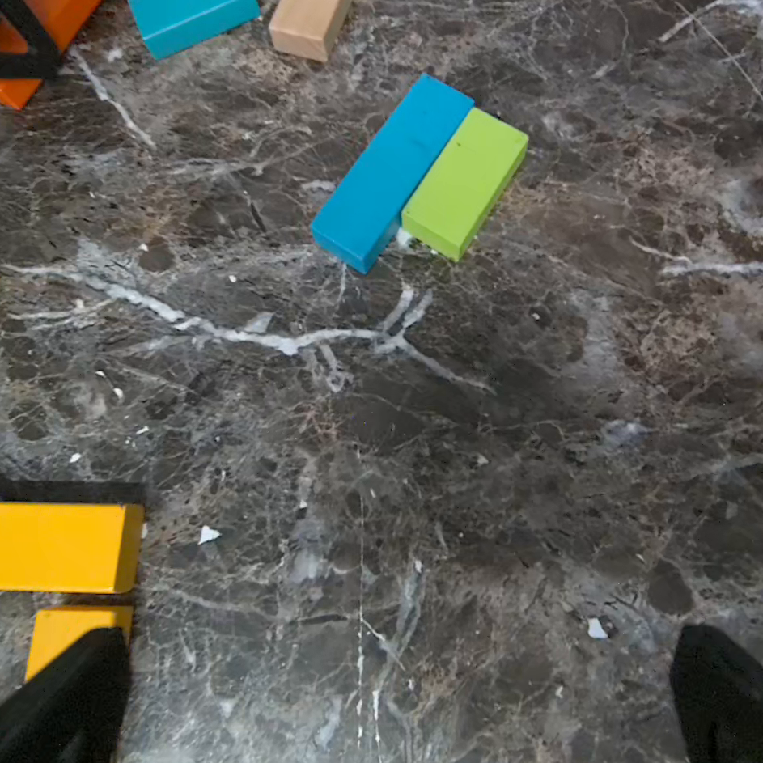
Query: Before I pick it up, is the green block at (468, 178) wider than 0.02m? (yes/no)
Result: Yes.
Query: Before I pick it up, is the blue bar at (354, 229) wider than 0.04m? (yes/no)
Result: No.
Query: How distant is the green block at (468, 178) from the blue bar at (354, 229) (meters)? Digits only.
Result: 0.05
